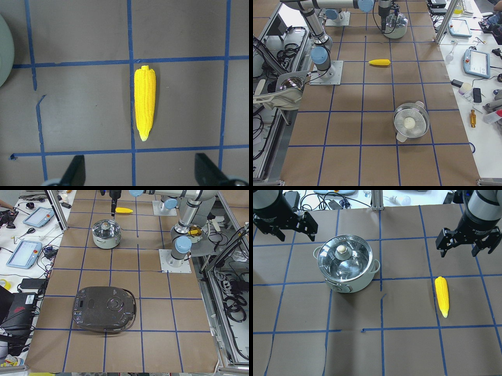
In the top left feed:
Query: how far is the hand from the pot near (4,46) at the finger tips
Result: Around 41.1 cm.
